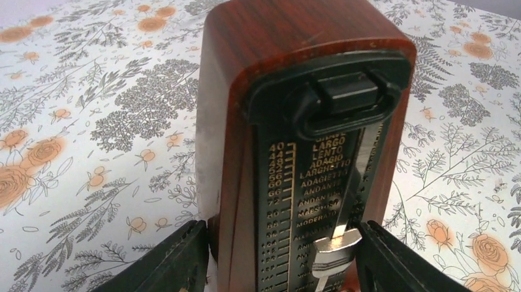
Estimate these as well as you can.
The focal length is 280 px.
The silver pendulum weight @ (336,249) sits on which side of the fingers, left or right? right
